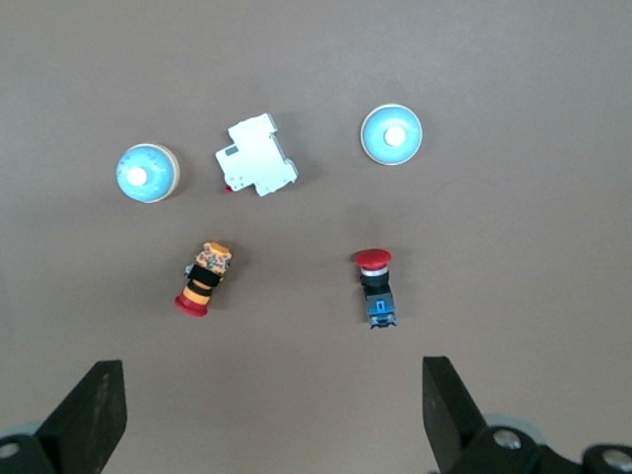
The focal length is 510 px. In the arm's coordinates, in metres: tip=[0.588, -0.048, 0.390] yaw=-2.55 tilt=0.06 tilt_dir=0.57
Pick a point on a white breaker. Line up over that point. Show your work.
White breaker: at (257, 156)
Where the gripper would land: (315, 196)
Error right in the image ≈ -0.058 m
Error up in the image ≈ 0.047 m
Image right, in the arm's axes = (cos(yaw), sin(yaw)) = (cos(-2.55), sin(-2.55)) = (-0.830, -0.558)
Image up, in the arm's axes = (-sin(yaw), cos(yaw)) = (0.558, -0.830)
Move = error right · image right + error up · image up = -0.058 · (-0.830, -0.558) + 0.047 · (0.558, -0.830) = (0.074, -0.007) m
Target = tip + move = (0.588, -0.048) + (0.074, -0.007) = (0.662, -0.055) m
Distance to move = √(0.074² + (-0.007)²) = 0.074 m
Lined up to begin with (within 0.02 m)? 0.074 ≥ 0.02, so no
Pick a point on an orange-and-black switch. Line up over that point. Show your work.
Orange-and-black switch: at (203, 278)
Where the gripper would land: (315, 196)
Error right in the image ≈ -0.118 m
Error up in the image ≈ -0.083 m
Image right, in the arm's axes = (cos(yaw), sin(yaw)) = (cos(-2.55), sin(-2.55)) = (-0.830, -0.558)
Image up, in the arm's axes = (-sin(yaw), cos(yaw)) = (0.558, -0.830)
Move = error right · image right + error up · image up = -0.118 · (-0.830, -0.558) + (-0.083) · (0.558, -0.830) = (0.052, 0.135) m
Target = tip + move = (0.588, -0.048) + (0.052, 0.135) = (0.640, 0.087) m
Distance to move = √(0.052² + 0.135²) = 0.145 m
Lined up to begin with (within 0.02 m)? 0.145 ≥ 0.02, so no
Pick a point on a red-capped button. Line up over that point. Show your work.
Red-capped button: at (376, 286)
Where the gripper would land: (315, 196)
Error right in the image ≈ 0.064 m
Error up in the image ≈ -0.090 m
Image right, in the arm's axes = (cos(yaw), sin(yaw)) = (cos(-2.55), sin(-2.55)) = (-0.830, -0.558)
Image up, in the arm's axes = (-sin(yaw), cos(yaw)) = (0.558, -0.830)
Move = error right · image right + error up · image up = 0.064 · (-0.830, -0.558) + (-0.090) · (0.558, -0.830) = (-0.103, 0.039) m
Target = tip + move = (0.588, -0.048) + (-0.103, 0.039) = (0.485, -0.009) m
Distance to move = √((-0.103)² + 0.039²) = 0.110 m
Lined up to begin with (within 0.02 m)? 0.110 ≥ 0.02, so no
